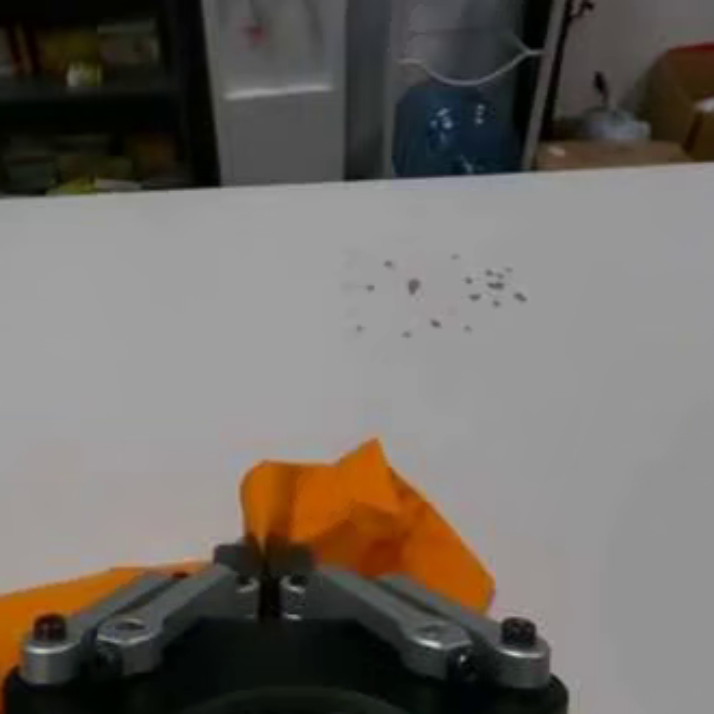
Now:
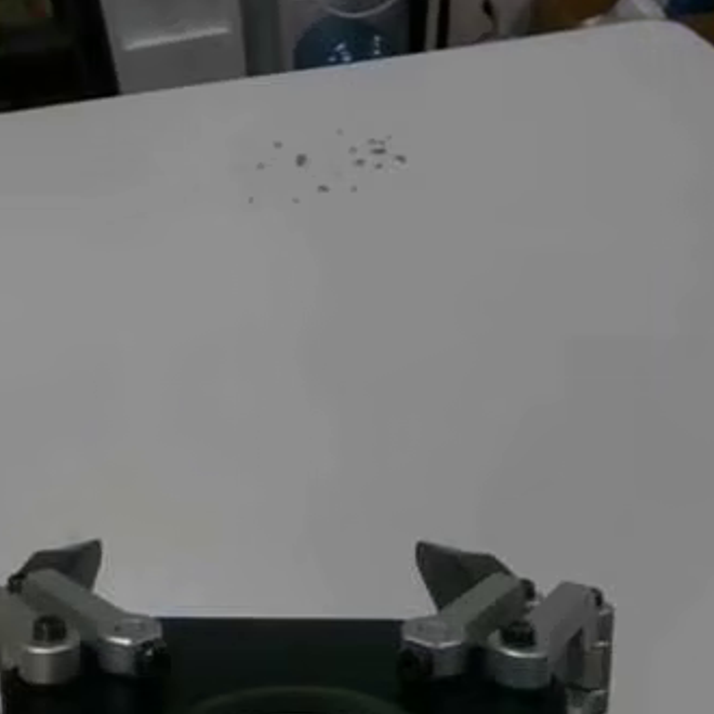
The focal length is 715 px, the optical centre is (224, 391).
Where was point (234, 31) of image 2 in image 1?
[337, 89]
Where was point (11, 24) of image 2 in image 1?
[118, 64]
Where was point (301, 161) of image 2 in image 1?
[414, 287]
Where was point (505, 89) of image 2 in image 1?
[631, 225]
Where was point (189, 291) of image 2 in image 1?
[285, 426]
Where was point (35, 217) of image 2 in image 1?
[134, 317]
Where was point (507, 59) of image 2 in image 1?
[635, 189]
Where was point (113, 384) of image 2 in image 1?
[200, 525]
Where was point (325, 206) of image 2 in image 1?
[433, 343]
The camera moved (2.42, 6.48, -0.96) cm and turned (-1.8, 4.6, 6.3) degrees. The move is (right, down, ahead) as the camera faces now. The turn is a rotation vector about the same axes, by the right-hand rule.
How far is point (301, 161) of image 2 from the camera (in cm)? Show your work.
Same point in image 1: (414, 287)
Lens distortion: small
With the camera's turn undone = (414, 287) rotated by (1.8, -4.6, -6.3) degrees = (341, 249)
Shift in y = 249 − 161 = 88 px
Pixels from centre = 249 − 391 = -142 px
Depth = (focal length × move down − pixels from centre × move ahead) ÷ shift = (715 × 6.48 − (-142) × (-0.96)) ÷ 88 = (4633.2 − 136.32) ÷ 88 = 4496.88 ÷ 88 = 51.1 cm
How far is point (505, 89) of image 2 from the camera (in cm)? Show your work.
Same point in image 1: (631, 225)
Lens distortion: small
With the camera's turn undone = (631, 225) rotated by (1.8, -4.6, -6.3) degrees = (540, 169)
Shift in y = 169 − 89 = 80 px
Pixels from centre = 169 − 391 = -222 px
Depth = (focal length × move down − pixels from centre × move ahead) ÷ shift = (715 × 6.48 − (-222) × (-0.96)) ÷ 80 = (4633.2 − 213.12) ÷ 80 = 4420.08 ÷ 80 = 55.3 cm
